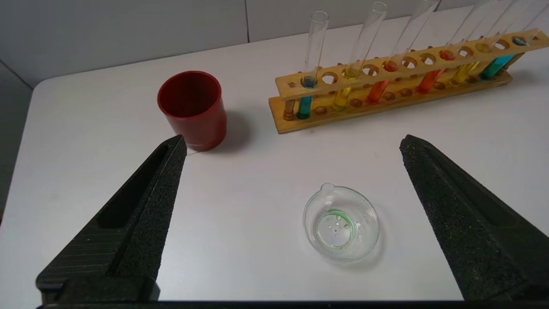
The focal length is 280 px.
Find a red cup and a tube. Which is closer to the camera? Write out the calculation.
Red cup: at (189, 92), depth ≈ 40.1 cm
Tube: at (357, 60), depth ≈ 34.5 cm
Comparison: 34.5 < 40.1
Closer: tube
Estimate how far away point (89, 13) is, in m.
0.420
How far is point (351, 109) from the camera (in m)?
0.440
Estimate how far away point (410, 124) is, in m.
0.440
